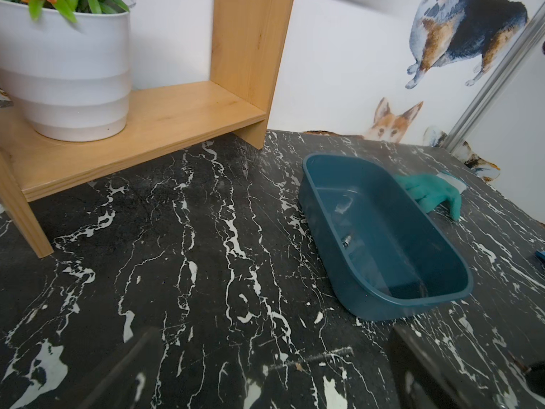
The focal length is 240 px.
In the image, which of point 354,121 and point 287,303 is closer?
point 287,303

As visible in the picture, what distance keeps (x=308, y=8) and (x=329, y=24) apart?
5.5 cm

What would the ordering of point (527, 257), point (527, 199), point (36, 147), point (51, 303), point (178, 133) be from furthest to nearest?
1. point (527, 199)
2. point (527, 257)
3. point (178, 133)
4. point (36, 147)
5. point (51, 303)

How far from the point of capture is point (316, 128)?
2.050 feet

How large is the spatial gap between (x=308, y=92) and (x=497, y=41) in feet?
1.648

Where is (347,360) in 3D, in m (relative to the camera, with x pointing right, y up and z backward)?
(0.076, -0.146, -0.242)

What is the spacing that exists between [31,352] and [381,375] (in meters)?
0.307

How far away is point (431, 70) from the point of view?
597mm

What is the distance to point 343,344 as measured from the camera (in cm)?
25.1

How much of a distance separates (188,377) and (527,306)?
46.9 centimetres

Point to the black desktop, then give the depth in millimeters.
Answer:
[163,254], 278 millimeters

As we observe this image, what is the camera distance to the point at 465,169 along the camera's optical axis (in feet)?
2.160

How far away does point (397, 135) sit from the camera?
0.704m

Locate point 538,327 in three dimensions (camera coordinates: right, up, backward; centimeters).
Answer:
(36.6, -15.8, -32.6)

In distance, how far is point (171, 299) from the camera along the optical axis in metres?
0.245

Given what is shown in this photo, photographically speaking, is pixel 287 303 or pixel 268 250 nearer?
pixel 287 303

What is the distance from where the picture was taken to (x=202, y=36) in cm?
44.8

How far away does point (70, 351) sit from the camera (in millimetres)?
200
